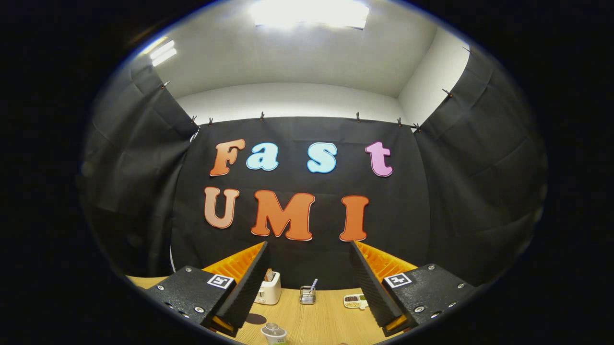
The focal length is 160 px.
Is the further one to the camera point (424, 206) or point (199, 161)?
point (199, 161)

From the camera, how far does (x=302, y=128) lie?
1067 millimetres

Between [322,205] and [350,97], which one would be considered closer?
[322,205]

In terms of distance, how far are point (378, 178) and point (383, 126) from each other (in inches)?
20.60

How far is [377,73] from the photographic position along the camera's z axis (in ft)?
5.615

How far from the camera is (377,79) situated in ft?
6.027

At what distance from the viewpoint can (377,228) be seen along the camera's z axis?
762 millimetres

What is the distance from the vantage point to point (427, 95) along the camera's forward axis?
1.316 meters

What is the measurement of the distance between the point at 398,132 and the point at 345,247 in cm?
101.4

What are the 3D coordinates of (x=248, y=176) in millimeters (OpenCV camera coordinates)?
(-384, -16, 919)

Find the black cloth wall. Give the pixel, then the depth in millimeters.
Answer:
(297, 268), 700 millimeters

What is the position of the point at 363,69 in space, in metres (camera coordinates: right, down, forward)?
(0.790, -1.879, 1.685)

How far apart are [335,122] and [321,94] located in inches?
51.74

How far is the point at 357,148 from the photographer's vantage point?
0.962m

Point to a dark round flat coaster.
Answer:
[256,318]

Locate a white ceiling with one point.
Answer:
[297,52]

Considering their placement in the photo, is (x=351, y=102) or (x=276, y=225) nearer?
(x=276, y=225)

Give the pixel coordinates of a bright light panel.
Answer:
(309, 13)

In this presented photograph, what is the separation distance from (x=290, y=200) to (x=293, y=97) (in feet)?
6.003

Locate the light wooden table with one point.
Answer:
(326, 321)

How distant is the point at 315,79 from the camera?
2.018 meters

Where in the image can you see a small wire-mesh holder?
(307, 294)

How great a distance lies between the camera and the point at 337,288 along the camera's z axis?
647 millimetres
